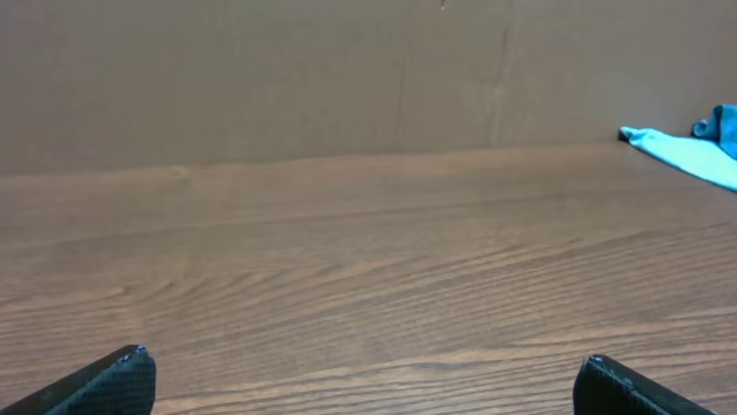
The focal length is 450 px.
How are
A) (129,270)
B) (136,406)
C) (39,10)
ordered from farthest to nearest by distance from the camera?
(39,10), (129,270), (136,406)

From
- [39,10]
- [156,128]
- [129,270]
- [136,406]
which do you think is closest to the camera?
[136,406]

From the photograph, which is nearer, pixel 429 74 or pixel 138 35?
pixel 138 35

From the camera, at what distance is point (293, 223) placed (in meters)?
0.473

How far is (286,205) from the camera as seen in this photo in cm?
50.5

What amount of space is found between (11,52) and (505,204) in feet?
1.895

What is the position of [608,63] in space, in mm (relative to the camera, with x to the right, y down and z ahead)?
(366, -219, 680)

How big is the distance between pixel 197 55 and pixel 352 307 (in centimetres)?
36.7

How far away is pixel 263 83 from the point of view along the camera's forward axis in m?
0.565

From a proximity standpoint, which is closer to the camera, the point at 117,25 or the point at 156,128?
the point at 117,25

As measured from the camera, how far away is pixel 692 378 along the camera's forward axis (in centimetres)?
30.9

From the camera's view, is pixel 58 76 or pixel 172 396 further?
pixel 58 76

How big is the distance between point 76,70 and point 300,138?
270 mm

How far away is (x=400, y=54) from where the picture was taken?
0.592 m

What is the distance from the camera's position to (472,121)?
66.3 centimetres

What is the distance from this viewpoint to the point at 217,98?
561mm

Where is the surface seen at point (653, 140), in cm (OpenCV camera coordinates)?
(45.2, -10.5, 70.3)

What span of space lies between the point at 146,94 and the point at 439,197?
374 millimetres

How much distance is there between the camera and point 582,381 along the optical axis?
3.66 inches

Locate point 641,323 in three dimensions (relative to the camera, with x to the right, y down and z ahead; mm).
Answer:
(220, 94, 356)

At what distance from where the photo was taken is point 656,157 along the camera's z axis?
67.4 centimetres

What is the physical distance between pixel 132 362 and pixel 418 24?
22.54 inches

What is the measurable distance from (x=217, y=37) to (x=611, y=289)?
49.8cm
